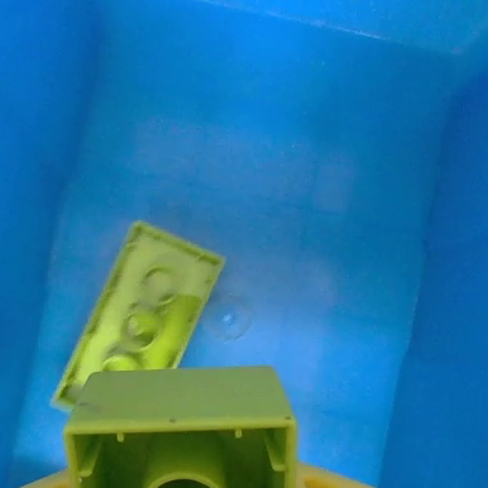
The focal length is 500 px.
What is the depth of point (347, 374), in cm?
16.9
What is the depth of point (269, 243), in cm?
17.1
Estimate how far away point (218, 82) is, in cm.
17.3
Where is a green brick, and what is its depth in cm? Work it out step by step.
Position in the image: (182, 454)
Opposite edges: (72, 486), (292, 486)
Size in pixels = 292 - 72 = 220 px
Physical size ≈ 3.0 cm
Distance = focal length · physical size / size in pixels = 500 · 3.0 / 220 = 6.8 cm
